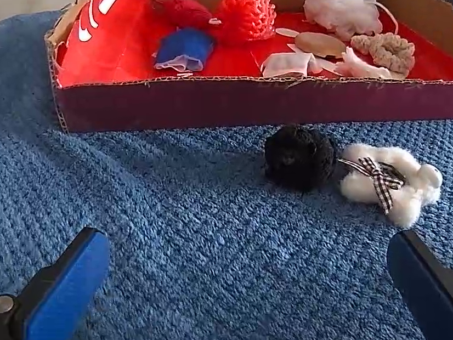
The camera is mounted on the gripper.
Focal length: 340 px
Suppose the white fluffy scrunchie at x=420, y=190 is dragged straight away from the black pompom. Which way does it move in the camera's view, left or right? Format: JSON
=> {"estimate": "right"}
Suppose a sheet of paper hides the photo's left half. Would most of the black pompom be hidden? Format: JSON
=> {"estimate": "no"}
In photo terms, if a rope tied to the white fluffy scrunchie is pulled leftwards, does the white fluffy scrunchie move toward the centre or away from the centre? Format: JSON
=> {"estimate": "toward the centre"}
